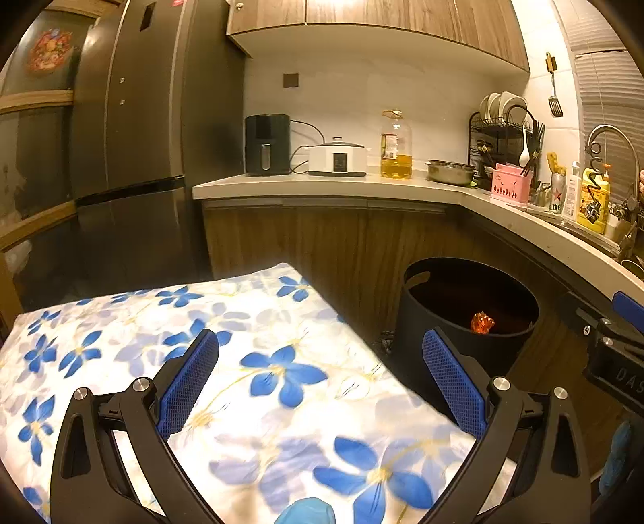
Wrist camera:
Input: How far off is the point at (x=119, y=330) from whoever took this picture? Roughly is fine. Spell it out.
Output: two hundred ninety-one millimetres
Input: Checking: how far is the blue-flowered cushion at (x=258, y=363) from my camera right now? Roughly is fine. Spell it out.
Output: two hundred eighty millimetres
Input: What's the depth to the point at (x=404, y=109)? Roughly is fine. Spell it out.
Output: one thousand one hundred thirty-four millimetres
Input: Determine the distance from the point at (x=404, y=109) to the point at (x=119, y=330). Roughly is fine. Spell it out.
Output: one thousand five hundred six millimetres
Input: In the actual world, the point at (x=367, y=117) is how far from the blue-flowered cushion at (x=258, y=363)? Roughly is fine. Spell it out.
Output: one thousand three hundred twenty-one millimetres
